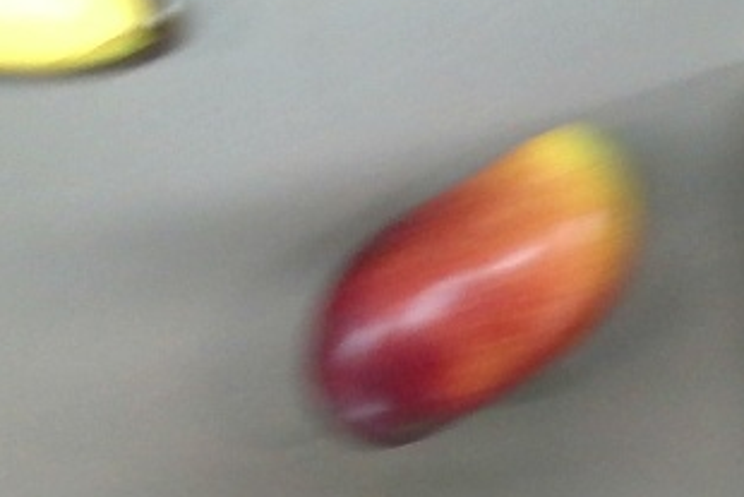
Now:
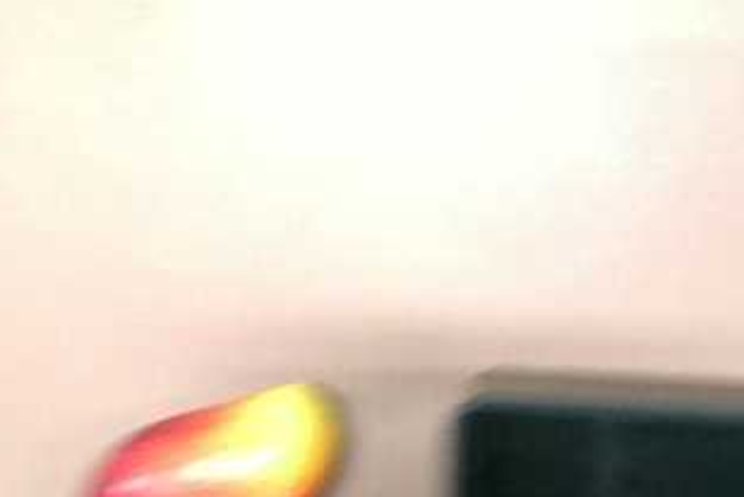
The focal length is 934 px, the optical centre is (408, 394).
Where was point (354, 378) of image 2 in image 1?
[610, 109]
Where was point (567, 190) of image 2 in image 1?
out of view
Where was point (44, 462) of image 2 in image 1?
[217, 341]
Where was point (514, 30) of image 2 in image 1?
out of view
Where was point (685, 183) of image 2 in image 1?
out of view
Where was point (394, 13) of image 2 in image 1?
out of view
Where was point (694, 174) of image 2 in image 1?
out of view
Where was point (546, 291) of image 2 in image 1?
out of view
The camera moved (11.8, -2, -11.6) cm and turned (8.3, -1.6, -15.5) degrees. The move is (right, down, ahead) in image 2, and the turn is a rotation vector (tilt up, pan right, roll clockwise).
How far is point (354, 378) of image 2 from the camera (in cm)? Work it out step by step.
In image 1: (610, 109)
Lens distortion: small
Corrected for the turn = (610, 109) rotated by (-8.3, 1.6, 15.5) degrees = (681, 314)
Shift in x = 681 − 354 = 327 px
Pixels from centre = 681 − 408 = 273 px
Depth = (focal length × move right − pixels from centre × move ahead) ÷ shift = (934 × 11.8 − 273 × (-11.6)) ÷ 327 = (11021.2 − (-3166.8)) ÷ 327 = 14188 ÷ 327 = 43.4 cm
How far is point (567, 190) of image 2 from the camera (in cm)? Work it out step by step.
In image 1: out of view, so can't triangulate
Estimated depth ≈ 40.5 cm
